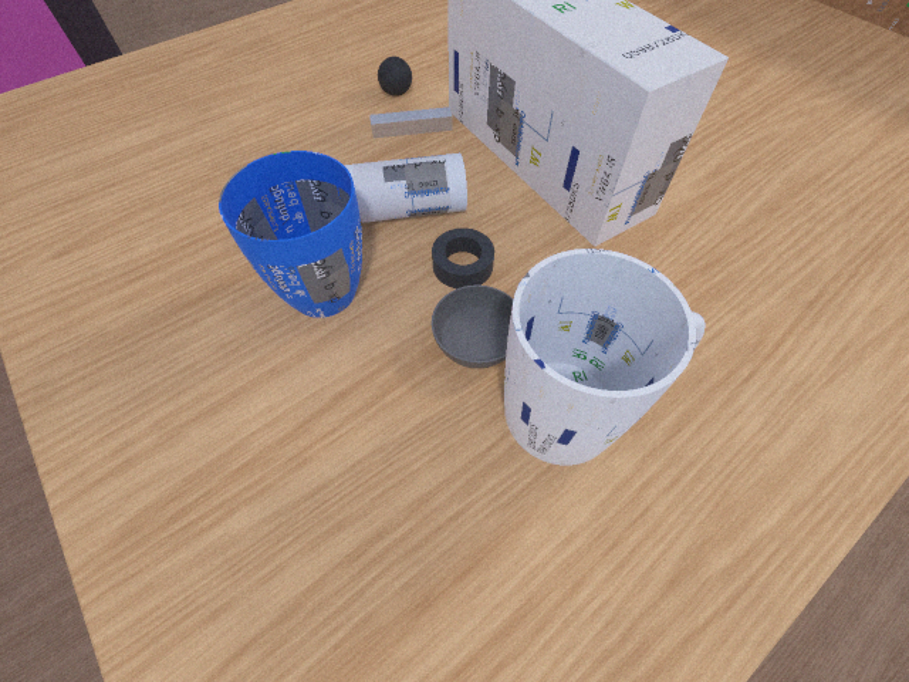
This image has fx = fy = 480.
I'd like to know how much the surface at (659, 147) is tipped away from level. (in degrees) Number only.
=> 90
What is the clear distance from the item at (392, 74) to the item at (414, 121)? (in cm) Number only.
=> 4.4
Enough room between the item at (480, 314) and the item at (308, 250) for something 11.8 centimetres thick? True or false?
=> False.
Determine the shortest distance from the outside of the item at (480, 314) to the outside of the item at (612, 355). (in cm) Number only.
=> 0.9
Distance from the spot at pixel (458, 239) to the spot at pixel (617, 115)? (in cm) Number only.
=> 15.4
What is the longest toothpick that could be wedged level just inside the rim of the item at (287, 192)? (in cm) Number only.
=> 8.5
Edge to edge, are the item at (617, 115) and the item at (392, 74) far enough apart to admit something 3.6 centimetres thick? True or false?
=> True.
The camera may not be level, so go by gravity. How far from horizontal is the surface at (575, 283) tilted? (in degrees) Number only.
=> 89
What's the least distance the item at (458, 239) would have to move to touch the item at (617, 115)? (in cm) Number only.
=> 8.6
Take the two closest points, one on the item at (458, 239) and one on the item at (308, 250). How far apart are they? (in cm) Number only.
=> 6.0
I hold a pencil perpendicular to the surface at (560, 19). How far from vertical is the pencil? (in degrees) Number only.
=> 0
